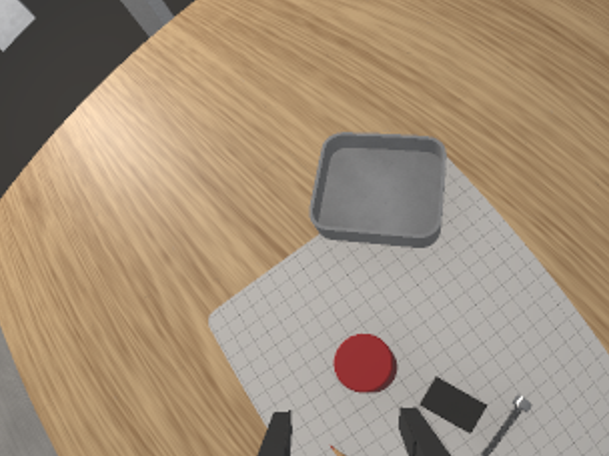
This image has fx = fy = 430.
8 in forward along the gripper axis — would that still leave it short of the block? Return JSON.
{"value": false}

Going by the picture from the wrist, should the gripper shift up or shift down to point at the bolt? Return JSON.
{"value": "down"}

What's the straight-line gap from fingertip to the tray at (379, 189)? Answer in inches. Return JSON.
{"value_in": 10.5}

How far is the surface at (219, 271) from where the fingertips are? Answer in inches. Return JSON.
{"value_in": 10.8}

Is the cylinder positioned to the left or right of the gripper in this frame? Return JSON.
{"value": "right"}

